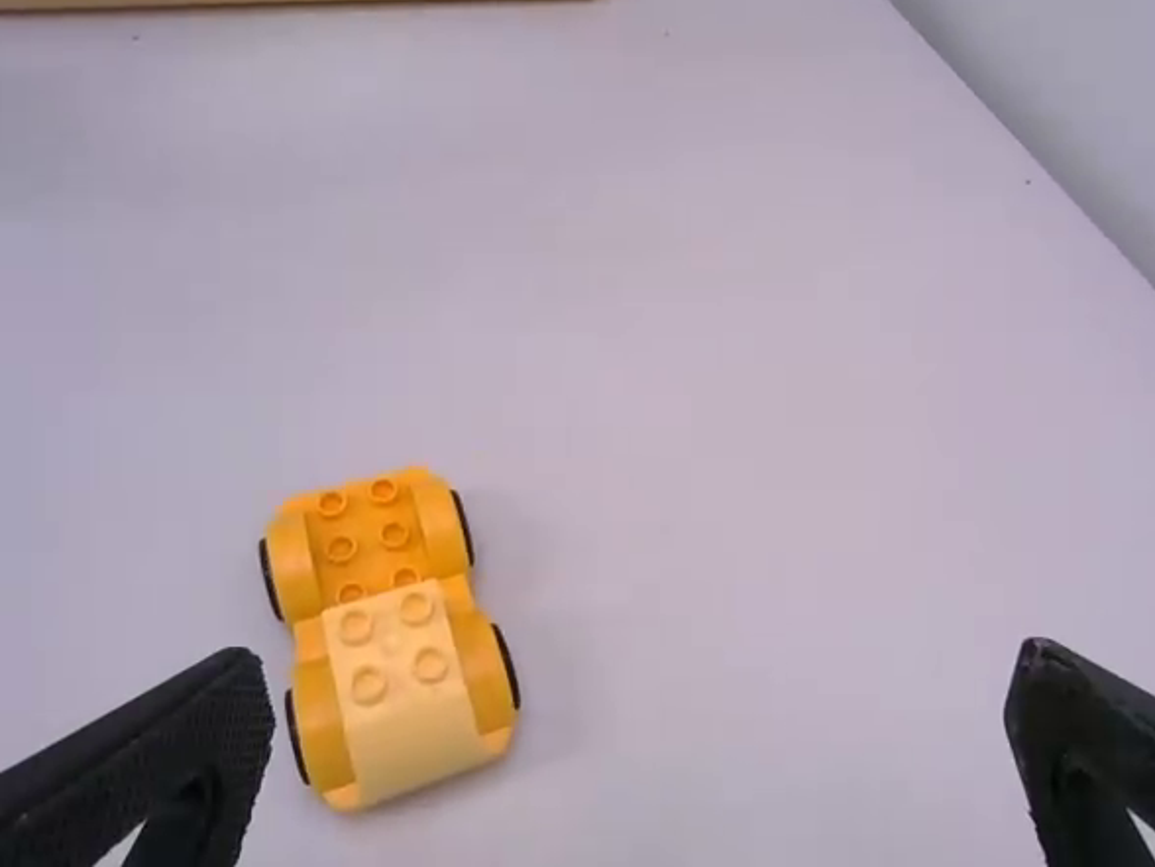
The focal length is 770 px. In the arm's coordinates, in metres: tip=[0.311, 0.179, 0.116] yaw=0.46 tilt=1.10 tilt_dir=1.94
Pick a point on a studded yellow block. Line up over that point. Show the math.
Studded yellow block: pixel (403, 698)
Spot straight below the gripper: (541, 849)
Error right in the image ≈ -0.041 m
Error up in the image ≈ 0.030 m
Image right, in the arm's axes = (cos(yaw), sin(yaw)) = (cos(0.46), sin(0.46)) = (0.896, 0.444)
Image up, in the arm's axes = (-sin(yaw), cos(yaw)) = (-0.444, 0.896)
Move = error right × image right + error up × image up = -0.041 × (0.896, 0.444) + 0.030 × (-0.444, 0.896) = (-0.050, 0.009) m
Goal = tip + move = (0.311, 0.179) + (-0.050, 0.009) = (0.261, 0.188) m
Distance to move = √((-0.050)² + 0.009²) = 0.051 m
Lined up to begin with (within 0.02 m)? 0.051 ≥ 0.02, so no
